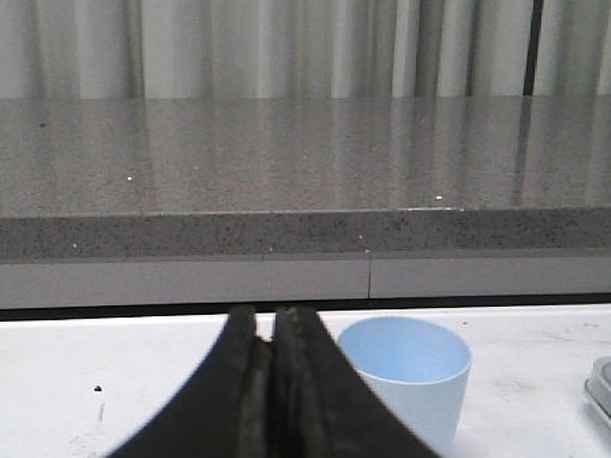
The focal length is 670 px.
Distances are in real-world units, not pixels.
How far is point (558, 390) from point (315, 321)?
43.0cm

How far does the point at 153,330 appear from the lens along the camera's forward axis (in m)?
0.569

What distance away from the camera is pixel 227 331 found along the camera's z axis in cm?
11.6

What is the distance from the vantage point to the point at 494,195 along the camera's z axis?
2.043 feet

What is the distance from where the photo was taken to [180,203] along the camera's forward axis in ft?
1.939

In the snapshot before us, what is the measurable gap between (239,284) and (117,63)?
26.72 inches

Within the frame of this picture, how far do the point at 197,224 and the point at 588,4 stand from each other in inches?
36.17

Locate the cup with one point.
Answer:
(405,376)

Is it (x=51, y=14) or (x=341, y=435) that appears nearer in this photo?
(x=341, y=435)

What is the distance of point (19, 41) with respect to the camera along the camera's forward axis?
107.7 centimetres

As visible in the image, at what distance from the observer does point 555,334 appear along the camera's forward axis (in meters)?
0.576

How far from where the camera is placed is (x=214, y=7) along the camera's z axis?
1117mm

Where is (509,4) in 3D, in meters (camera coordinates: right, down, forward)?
(0.345, -0.381, 1.142)

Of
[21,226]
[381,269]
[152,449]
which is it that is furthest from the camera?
[381,269]

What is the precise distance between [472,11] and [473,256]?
691 millimetres

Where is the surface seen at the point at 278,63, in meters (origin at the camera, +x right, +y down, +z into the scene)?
(-0.046, -0.286, 1.144)

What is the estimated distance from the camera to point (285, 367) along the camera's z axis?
11.0 centimetres

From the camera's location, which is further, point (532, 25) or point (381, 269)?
point (532, 25)
